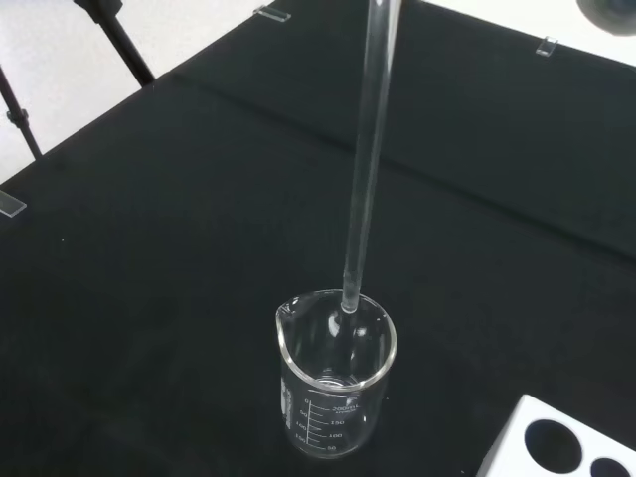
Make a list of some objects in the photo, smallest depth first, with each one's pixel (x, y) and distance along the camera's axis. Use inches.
1. glass beaker: [336, 364], 15.9 in
2. clear plastic clip: [10, 206], 21.3 in
3. black tripod stand: [108, 17], 27.2 in
4. clear plastic clip: [547, 47], 31.9 in

